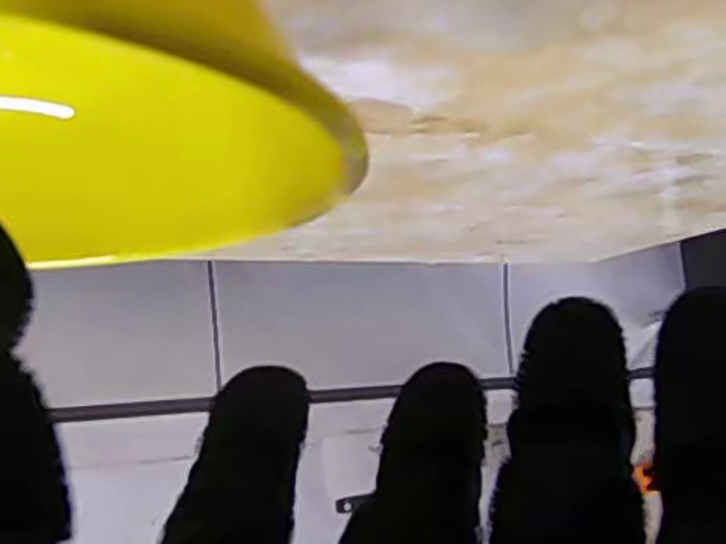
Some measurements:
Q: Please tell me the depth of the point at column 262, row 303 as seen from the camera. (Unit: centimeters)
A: Estimated at 53.4 centimeters.
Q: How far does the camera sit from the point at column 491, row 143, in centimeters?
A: About 27.8 centimeters from the camera.
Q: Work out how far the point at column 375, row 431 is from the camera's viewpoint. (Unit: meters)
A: Maybe 0.553 meters.
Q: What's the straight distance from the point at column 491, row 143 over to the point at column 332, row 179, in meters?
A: Around 0.151 meters, point to point.
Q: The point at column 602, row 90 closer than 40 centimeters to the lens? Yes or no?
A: Yes
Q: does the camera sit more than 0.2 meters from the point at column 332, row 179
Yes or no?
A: No
